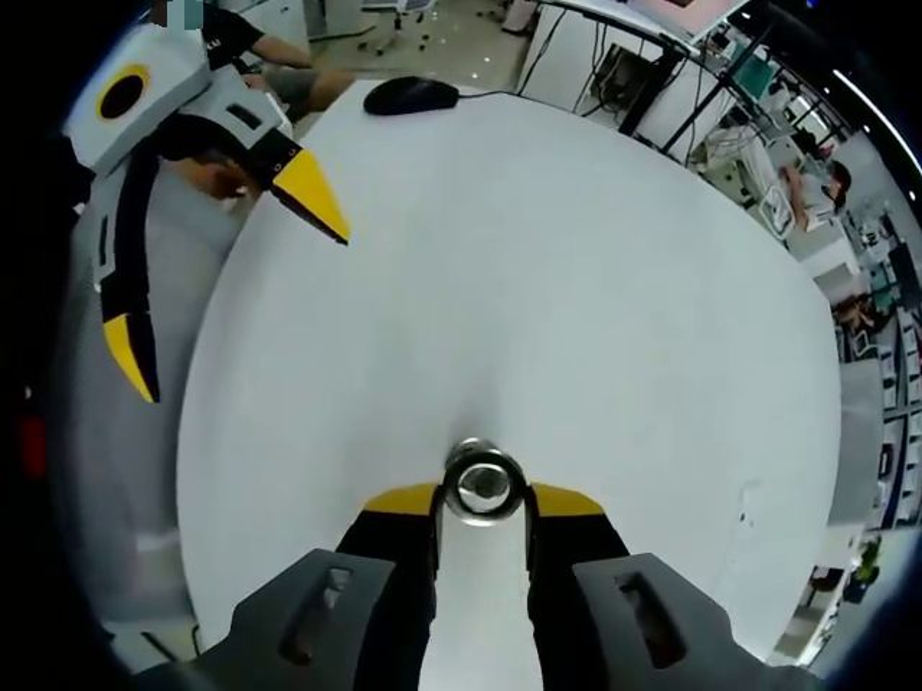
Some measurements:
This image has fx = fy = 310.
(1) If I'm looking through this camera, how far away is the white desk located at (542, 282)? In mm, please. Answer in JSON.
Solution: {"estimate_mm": 231}
